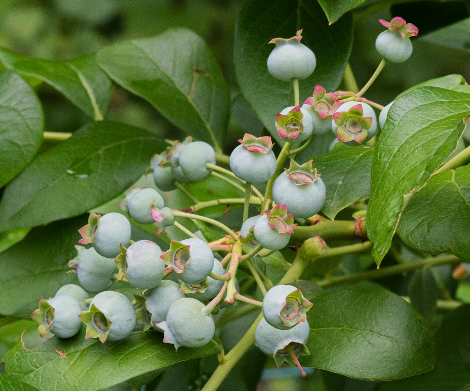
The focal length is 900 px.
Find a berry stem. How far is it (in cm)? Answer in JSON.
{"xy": [206, 220], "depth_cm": 19.8}
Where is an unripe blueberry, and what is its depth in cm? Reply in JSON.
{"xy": [300, 189], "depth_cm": 18.6}
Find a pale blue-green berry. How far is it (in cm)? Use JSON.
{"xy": [187, 324], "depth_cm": 17.8}
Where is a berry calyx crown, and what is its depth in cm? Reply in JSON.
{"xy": [400, 27], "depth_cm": 20.5}
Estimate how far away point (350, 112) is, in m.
0.191
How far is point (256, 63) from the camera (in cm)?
24.4
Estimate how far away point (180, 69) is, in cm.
28.8
